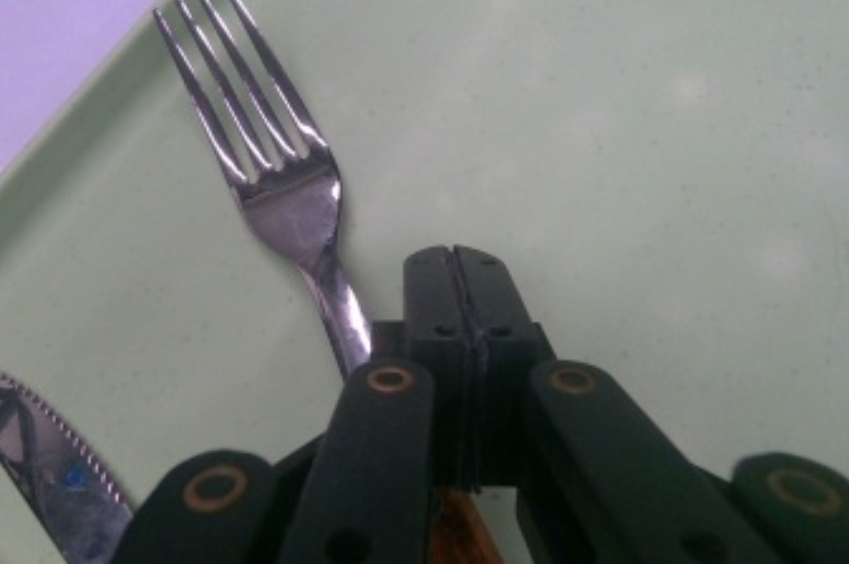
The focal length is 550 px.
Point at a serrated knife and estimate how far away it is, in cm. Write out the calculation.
Pixel: (34, 451)
Endpoints: (6, 472), (71, 429)
Span in the image = √((71 − 6)² + (472 − 429)²) = 78 px
Real span ≈ 1.5 cm
Depth = focal length × real span / span in the image = 550 × 1.5 / 78 = 10.6 cm
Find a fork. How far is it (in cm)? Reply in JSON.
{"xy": [280, 197], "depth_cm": 12.3}
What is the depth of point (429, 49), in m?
0.131
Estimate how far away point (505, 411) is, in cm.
7.5
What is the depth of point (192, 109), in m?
0.132
